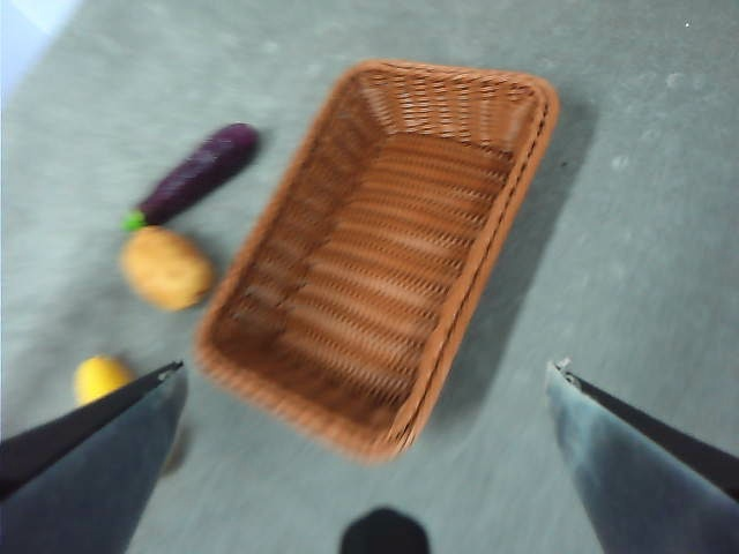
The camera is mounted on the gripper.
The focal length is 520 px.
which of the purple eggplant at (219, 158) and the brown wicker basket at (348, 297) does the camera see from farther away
purple eggplant

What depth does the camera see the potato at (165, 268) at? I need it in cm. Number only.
44.8

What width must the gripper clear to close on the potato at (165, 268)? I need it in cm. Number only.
8.7

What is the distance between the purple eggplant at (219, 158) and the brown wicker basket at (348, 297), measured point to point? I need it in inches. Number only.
8.0

